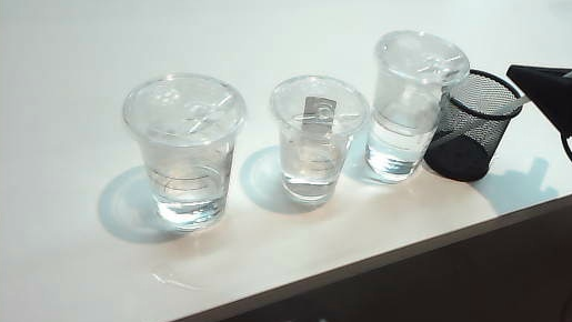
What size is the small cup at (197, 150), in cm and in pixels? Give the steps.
Real size ~ 14.0 cm
Opposite edges: (170, 75), (221, 213)
Size in pixels = sqrt((221 - 170)**2 + (213 - 75)**2) = 147 px
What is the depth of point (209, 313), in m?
0.428
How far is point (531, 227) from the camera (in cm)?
157.1
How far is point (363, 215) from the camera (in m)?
0.527
